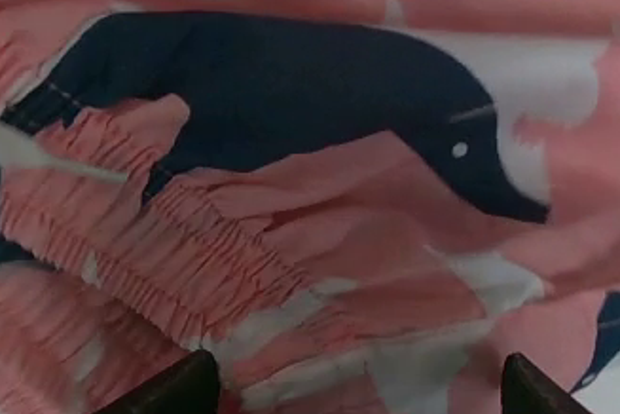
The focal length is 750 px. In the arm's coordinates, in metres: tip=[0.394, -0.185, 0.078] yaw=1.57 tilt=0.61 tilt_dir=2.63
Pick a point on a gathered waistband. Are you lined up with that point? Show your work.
Gathered waistband: pixel (158, 247)
Where the gripper would land if lowered straight down: (331, 329)
Gap right in the picture ≈ -0.035 m
Gap up in the picture ≈ 0.023 m
Picture right, in the arm's axes = (cos(yaw), sin(yaw)) = (cos(1.57), sin(1.57)) = (0.001, 1.000)
Picture up, in the arm's axes = (-sin(yaw), cos(yaw)) = (-1.000, 0.001)
Move = gap right · picture right + gap up · picture up = -0.035 · (0.001, 1.000) + 0.023 · (-1.000, 0.001) = (-0.023, -0.035) m
New position = tip + move = (0.394, -0.185) + (-0.023, -0.035) = (0.371, -0.220) m
Length of the move = √((-0.023)² + (-0.035)²) = 0.042 m
Lined up (within 0.02 m)? 0.042 ≥ 0.02, so no
